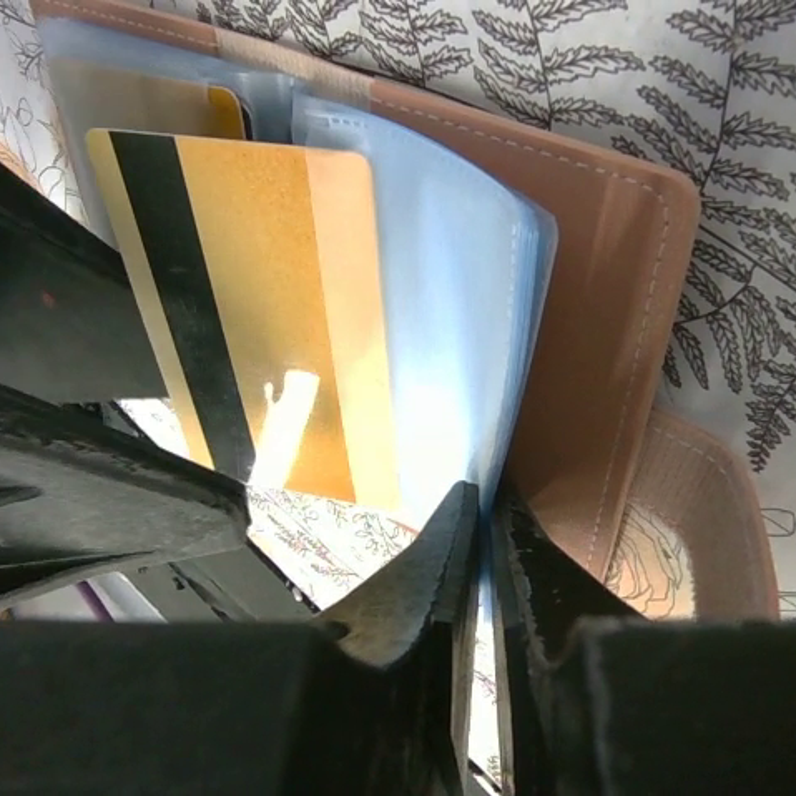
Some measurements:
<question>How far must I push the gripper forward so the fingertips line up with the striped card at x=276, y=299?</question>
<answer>2.4 cm</answer>
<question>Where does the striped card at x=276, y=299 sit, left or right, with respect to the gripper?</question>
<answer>left</answer>
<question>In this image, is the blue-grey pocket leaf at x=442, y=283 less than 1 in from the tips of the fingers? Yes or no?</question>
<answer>no</answer>
